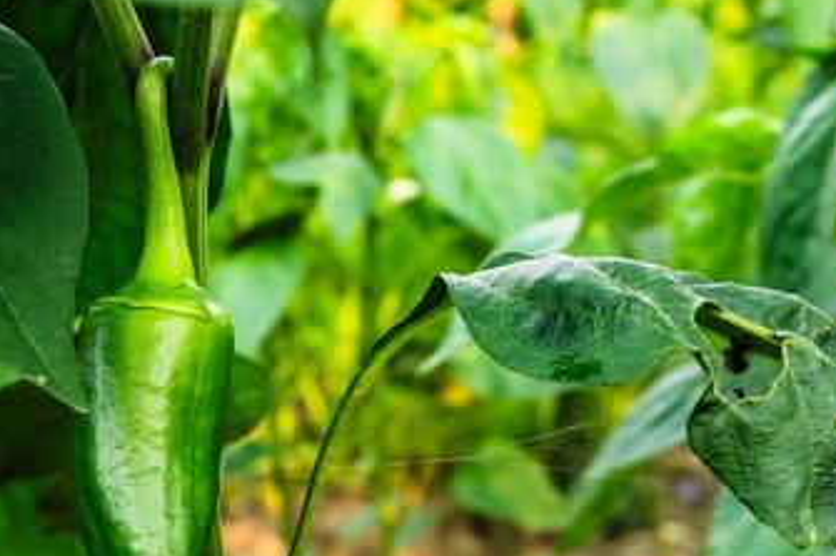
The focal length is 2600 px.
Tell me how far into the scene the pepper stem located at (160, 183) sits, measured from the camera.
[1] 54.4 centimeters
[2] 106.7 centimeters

1

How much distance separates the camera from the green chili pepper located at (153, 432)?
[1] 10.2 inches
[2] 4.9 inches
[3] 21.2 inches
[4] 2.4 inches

3

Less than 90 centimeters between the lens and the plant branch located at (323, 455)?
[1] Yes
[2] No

1

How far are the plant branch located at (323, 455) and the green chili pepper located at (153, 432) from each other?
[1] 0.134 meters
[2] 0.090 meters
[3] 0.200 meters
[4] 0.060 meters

4

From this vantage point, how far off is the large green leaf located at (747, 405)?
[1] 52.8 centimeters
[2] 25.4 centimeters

1

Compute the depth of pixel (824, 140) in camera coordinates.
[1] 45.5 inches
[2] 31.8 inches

2

